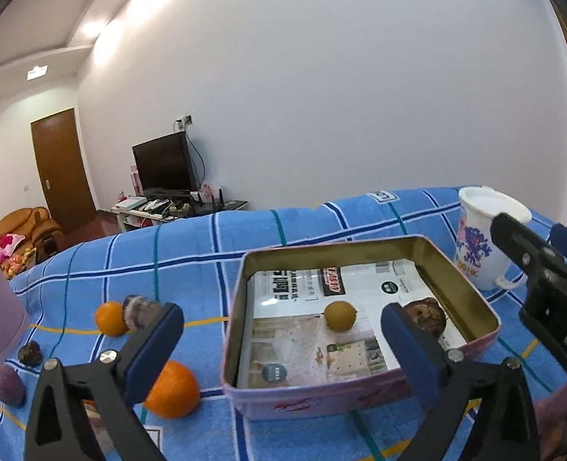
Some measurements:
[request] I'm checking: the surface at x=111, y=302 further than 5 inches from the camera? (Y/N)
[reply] Y
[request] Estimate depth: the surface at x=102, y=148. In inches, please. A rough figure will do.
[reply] That's 95 inches.
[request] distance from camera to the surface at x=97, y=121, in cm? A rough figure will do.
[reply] Estimated at 226 centimeters.
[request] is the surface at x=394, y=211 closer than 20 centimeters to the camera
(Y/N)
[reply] N
